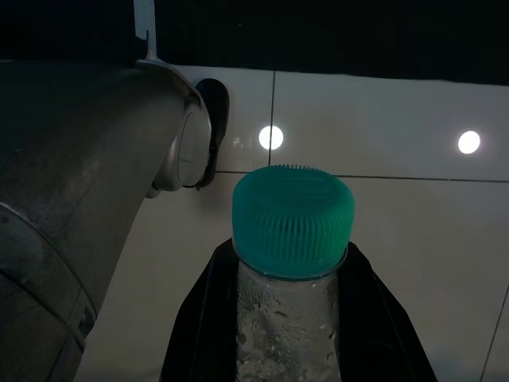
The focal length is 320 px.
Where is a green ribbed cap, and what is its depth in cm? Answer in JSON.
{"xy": [292, 212], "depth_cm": 6.8}
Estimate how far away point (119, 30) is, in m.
0.52
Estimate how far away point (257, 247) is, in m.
0.07
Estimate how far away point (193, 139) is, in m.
0.25
